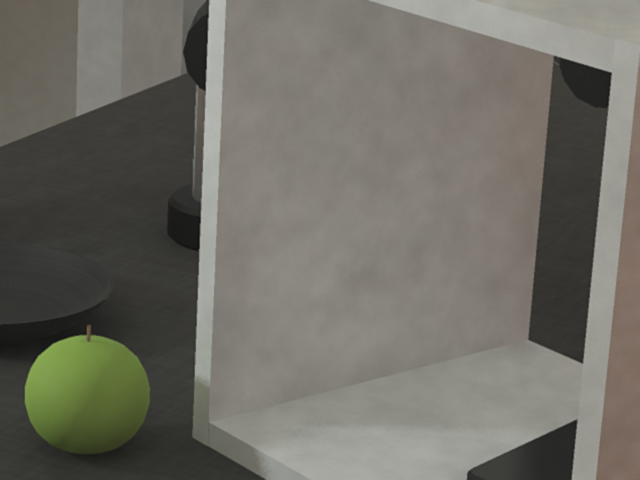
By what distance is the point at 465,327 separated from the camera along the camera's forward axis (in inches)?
58.96

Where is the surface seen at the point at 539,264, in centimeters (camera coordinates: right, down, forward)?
(18.0, 2.0, 176.0)

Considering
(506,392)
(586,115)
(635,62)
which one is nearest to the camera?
(635,62)

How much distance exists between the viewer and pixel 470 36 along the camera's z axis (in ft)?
4.667

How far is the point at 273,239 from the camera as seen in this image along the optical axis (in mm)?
1361

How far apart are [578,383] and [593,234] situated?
1.299 ft

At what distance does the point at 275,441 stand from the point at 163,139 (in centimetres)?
75.7

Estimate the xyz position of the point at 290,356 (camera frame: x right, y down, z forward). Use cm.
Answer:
(-1.9, 7.6, 139.8)

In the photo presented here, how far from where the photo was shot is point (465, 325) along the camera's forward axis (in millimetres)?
1497

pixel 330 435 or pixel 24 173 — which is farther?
pixel 24 173

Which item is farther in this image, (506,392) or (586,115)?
(586,115)

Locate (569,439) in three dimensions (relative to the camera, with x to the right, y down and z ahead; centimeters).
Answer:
(15.7, 12.6, 135.3)

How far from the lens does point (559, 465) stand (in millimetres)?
1314

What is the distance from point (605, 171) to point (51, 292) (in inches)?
25.34

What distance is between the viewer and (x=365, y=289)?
1.425 metres

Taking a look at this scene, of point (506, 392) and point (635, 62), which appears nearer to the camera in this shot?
point (635, 62)

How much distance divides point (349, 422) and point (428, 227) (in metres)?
0.152

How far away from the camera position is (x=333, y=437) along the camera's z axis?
1356 mm

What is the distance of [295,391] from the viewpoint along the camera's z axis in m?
1.410

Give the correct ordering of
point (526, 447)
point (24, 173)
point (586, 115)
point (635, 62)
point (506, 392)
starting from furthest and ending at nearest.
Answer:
point (586, 115)
point (24, 173)
point (506, 392)
point (526, 447)
point (635, 62)

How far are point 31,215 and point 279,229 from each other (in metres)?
0.499

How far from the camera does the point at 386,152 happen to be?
4.602ft

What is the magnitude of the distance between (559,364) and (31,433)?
1.229ft
